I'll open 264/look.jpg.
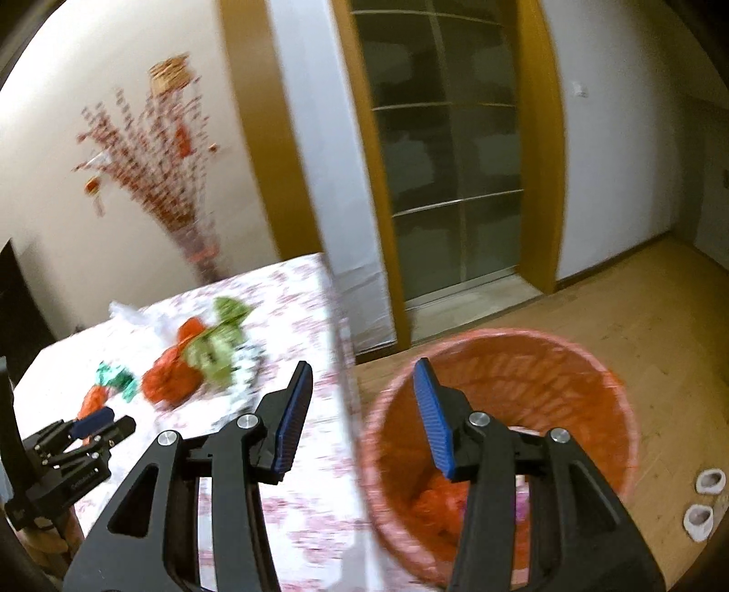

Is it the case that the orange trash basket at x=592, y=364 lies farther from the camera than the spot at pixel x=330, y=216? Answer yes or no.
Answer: no
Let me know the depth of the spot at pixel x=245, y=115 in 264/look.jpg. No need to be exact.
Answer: ~68 centimetres
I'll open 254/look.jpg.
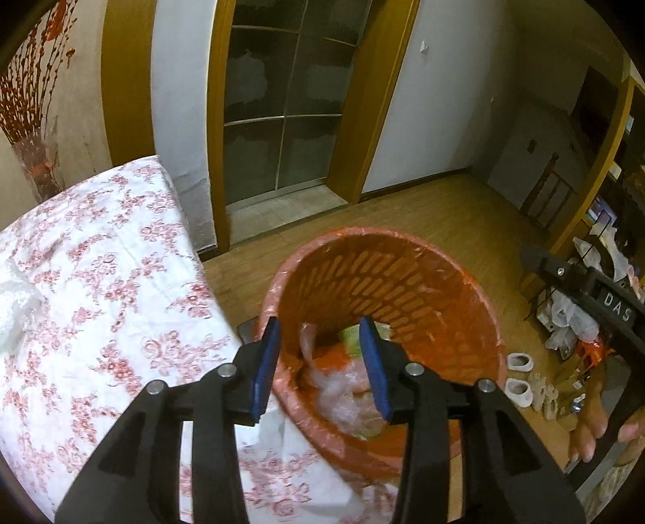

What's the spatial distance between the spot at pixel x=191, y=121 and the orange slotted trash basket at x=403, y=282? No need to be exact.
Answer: ~82 centimetres
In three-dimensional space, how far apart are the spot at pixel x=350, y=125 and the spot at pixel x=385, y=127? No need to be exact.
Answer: ~23 centimetres
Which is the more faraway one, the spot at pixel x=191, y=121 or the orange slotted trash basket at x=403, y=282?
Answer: the spot at pixel x=191, y=121
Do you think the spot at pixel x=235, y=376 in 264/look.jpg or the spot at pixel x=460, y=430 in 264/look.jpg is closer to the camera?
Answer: the spot at pixel x=460, y=430 in 264/look.jpg
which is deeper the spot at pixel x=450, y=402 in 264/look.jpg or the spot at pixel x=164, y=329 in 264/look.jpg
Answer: the spot at pixel x=164, y=329 in 264/look.jpg
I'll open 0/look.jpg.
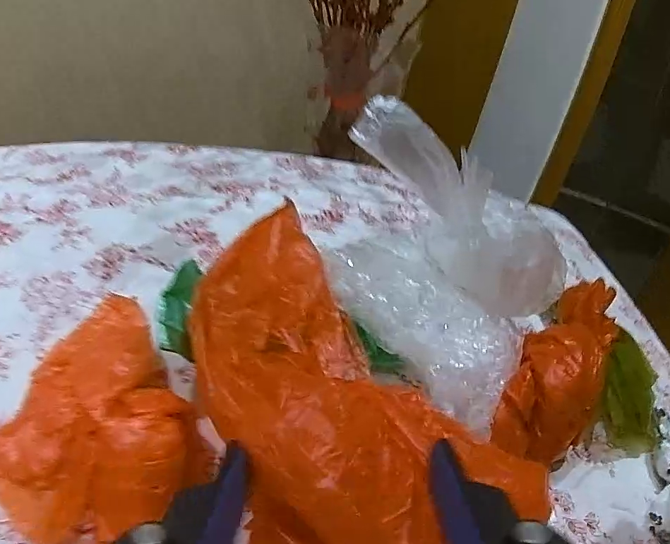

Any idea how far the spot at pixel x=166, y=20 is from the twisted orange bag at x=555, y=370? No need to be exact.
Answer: ~79 centimetres
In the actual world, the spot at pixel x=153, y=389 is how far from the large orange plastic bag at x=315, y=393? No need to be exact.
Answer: ~7 centimetres
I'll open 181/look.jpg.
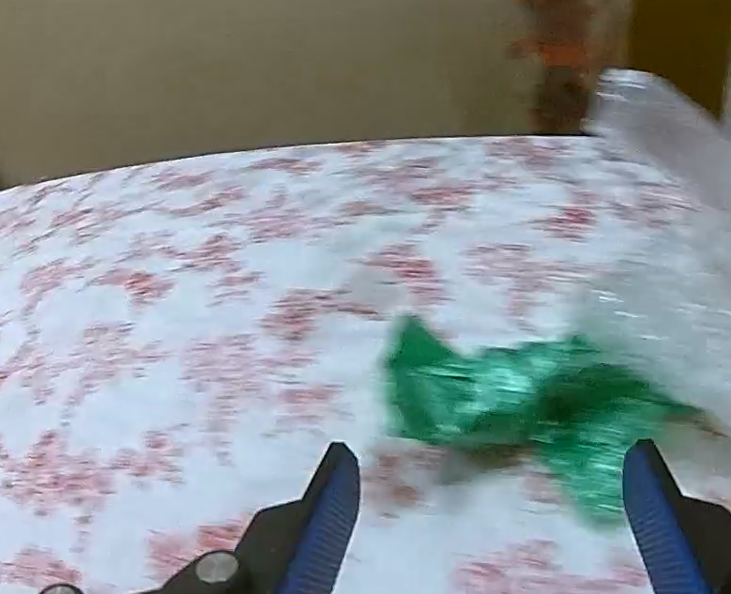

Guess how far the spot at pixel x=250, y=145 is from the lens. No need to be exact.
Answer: ~88 centimetres
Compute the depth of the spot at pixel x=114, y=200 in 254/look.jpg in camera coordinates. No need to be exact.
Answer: ~26 centimetres
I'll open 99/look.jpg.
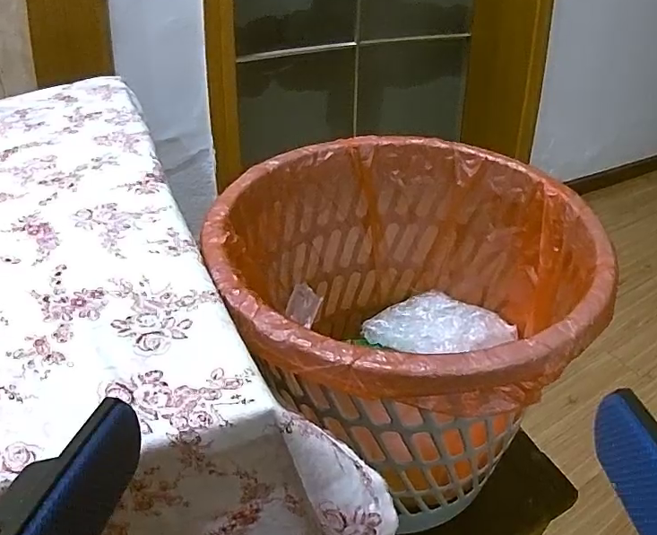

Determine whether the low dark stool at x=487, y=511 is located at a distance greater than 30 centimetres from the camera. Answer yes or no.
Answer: yes
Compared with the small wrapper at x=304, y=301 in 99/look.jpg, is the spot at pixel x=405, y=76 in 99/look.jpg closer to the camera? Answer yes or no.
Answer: no
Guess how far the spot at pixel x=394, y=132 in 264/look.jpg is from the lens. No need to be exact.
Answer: ~109 centimetres
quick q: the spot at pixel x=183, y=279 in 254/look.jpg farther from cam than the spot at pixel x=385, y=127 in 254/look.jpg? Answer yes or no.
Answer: no
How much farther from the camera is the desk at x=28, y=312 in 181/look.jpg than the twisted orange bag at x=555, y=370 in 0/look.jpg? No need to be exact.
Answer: 15 centimetres
